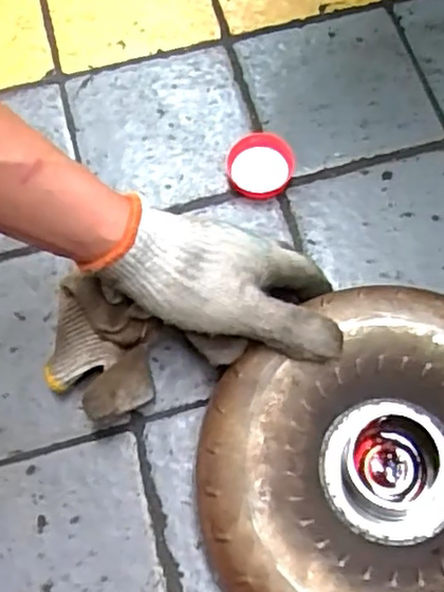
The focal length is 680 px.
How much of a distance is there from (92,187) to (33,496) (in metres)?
0.230

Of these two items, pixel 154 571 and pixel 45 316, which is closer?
pixel 154 571

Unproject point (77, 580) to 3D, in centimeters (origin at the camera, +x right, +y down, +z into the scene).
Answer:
(-9.5, 18.6, 47.0)

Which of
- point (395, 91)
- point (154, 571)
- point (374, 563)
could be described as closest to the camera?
point (374, 563)

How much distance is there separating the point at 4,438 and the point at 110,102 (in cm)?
28.6

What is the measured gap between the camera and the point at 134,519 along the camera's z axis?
48.1cm

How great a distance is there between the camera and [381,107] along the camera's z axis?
0.573 m

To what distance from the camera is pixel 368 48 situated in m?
0.594

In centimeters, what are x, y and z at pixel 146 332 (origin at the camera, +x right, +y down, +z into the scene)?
(-5.3, 2.4, 48.3)

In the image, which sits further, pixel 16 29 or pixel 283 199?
pixel 16 29

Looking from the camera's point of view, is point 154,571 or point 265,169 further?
point 265,169

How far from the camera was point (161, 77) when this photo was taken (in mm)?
587

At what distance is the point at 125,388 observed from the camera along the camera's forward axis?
47.0 cm

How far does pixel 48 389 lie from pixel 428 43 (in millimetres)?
438

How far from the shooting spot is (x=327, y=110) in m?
0.570

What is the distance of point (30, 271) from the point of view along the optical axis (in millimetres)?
539

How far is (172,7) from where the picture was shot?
620 millimetres

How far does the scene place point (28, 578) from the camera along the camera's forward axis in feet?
1.546

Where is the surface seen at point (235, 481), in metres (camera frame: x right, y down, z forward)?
(0.008, 0.105, 0.402)

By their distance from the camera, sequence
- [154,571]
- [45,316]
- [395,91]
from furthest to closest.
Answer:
[395,91] → [45,316] → [154,571]

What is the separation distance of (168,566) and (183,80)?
0.384m

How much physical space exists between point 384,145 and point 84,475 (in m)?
0.350

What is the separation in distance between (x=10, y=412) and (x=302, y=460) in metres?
0.222
